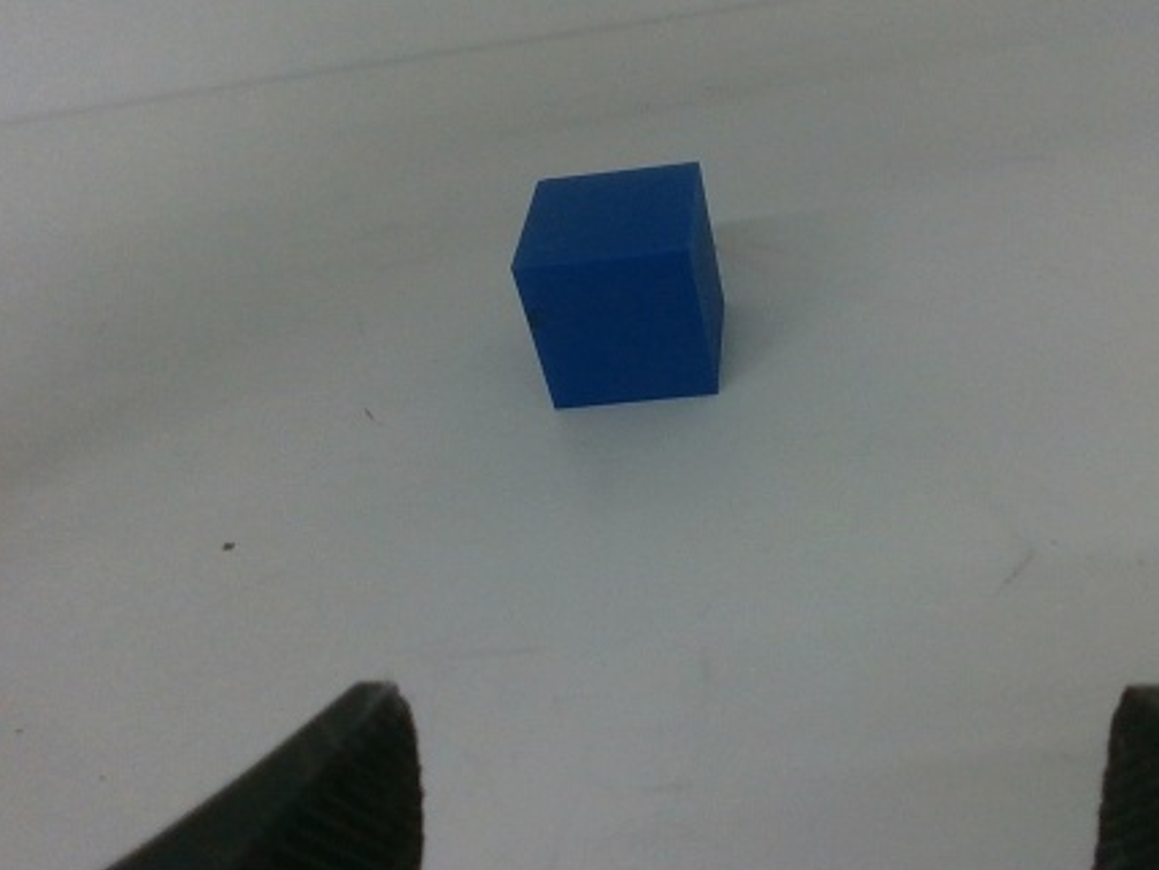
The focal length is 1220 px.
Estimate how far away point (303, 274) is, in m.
0.46
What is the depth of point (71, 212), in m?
0.55
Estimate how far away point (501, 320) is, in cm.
41.5
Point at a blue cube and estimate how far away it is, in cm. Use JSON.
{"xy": [617, 268], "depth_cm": 33.4}
